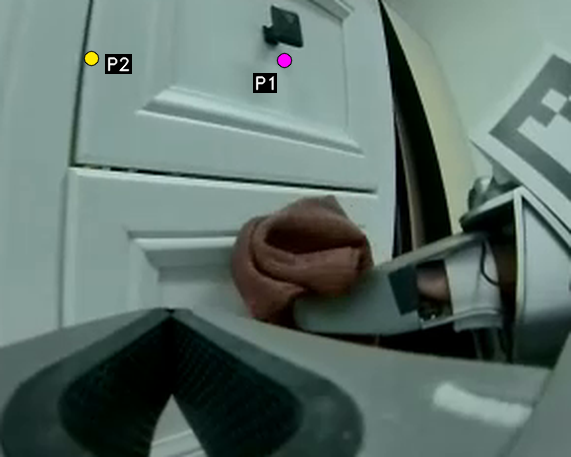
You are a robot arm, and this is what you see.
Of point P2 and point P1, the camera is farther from point P1.
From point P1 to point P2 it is 15.7cm.
